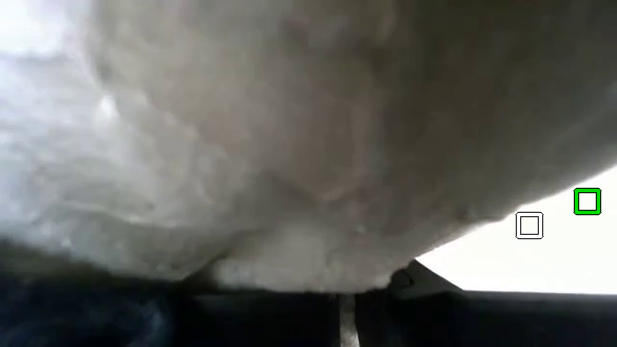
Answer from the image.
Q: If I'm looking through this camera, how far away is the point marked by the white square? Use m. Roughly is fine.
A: 0.12 m
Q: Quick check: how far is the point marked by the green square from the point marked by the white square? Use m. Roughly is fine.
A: 0.02 m
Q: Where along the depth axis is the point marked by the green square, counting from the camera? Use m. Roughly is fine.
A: 0.11 m
